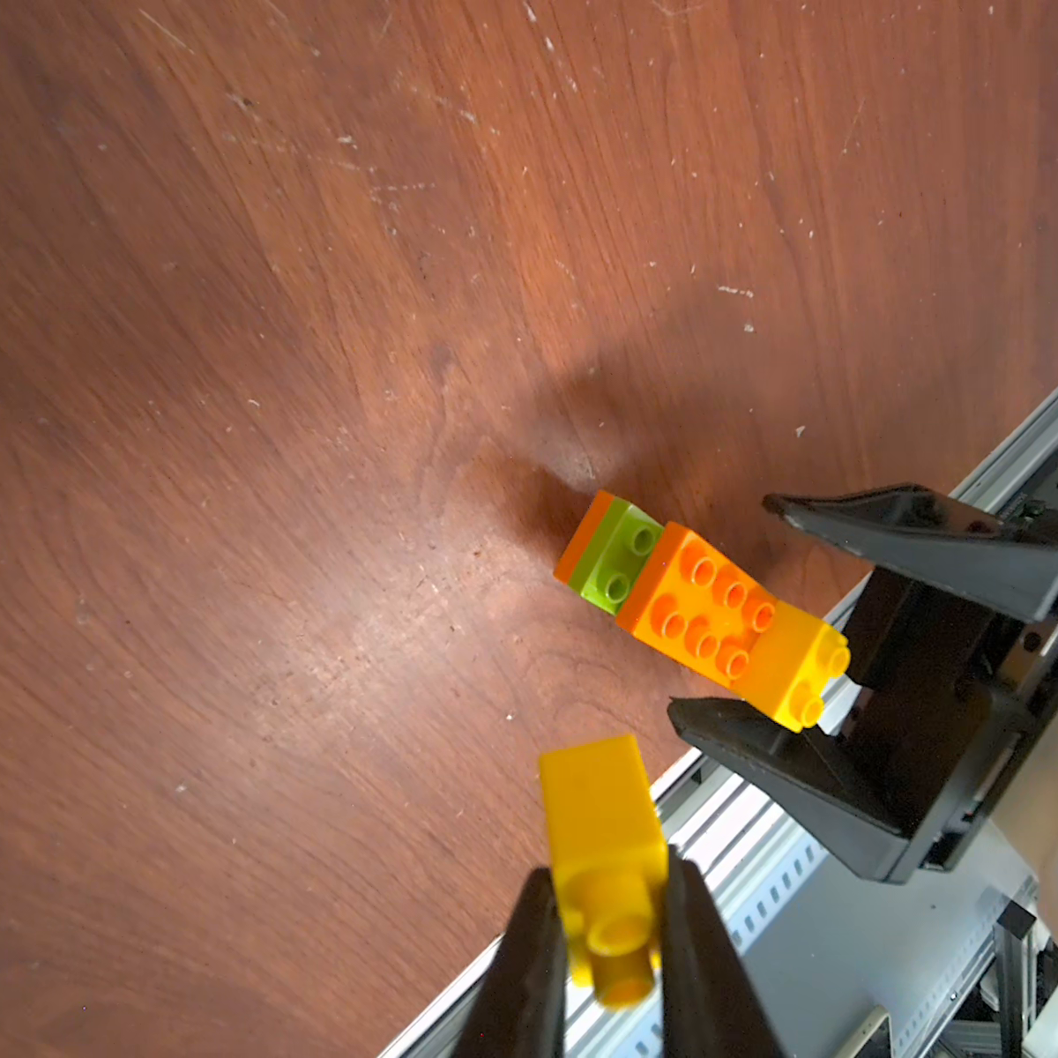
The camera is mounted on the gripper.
How far apart, point to point, are the carrot at (x=696, y=609) and the small yellow brick at (x=596, y=805) in cm? No need to be exact. -> Approximately 10 centimetres.
